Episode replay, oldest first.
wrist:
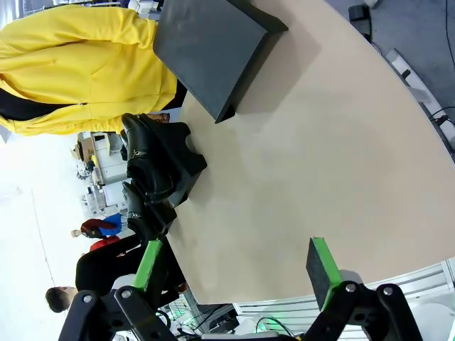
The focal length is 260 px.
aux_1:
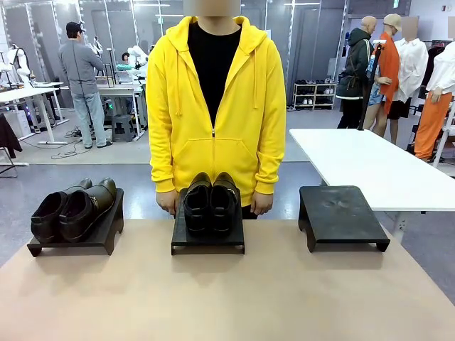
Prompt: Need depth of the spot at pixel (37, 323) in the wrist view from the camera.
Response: 3.28 metres

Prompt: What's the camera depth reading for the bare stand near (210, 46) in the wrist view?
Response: 0.41 metres

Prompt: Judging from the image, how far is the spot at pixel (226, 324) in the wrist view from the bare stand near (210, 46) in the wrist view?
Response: 2.08 metres

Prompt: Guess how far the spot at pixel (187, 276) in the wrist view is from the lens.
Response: 1.14 metres

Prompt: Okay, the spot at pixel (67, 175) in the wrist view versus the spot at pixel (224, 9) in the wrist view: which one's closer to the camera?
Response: the spot at pixel (224, 9) in the wrist view

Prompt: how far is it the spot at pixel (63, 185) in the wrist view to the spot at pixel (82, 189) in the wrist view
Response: 0.43 metres

